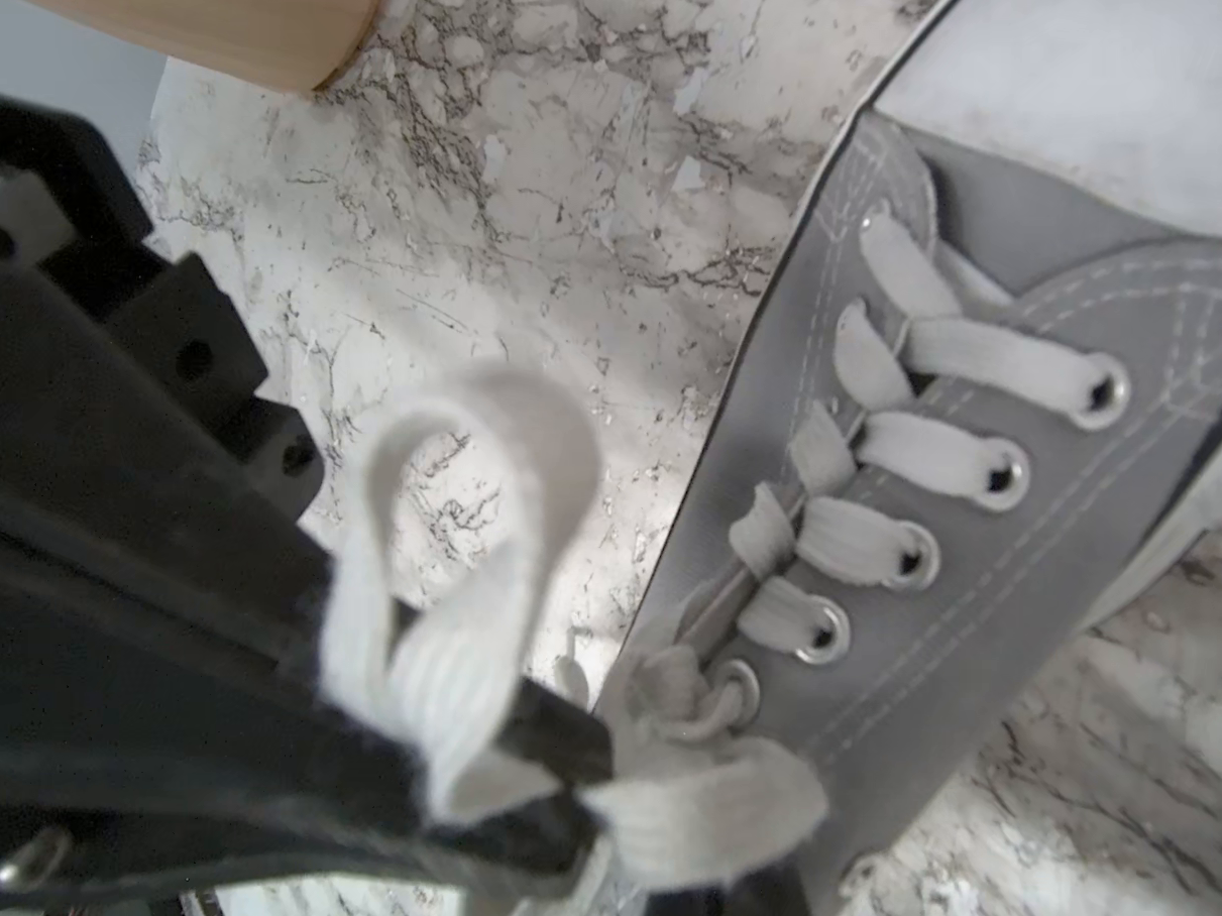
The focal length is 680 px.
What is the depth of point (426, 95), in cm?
26.3
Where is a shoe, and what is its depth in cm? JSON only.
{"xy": [1114, 195], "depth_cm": 9.1}
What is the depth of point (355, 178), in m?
0.286
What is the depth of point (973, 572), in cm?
9.4
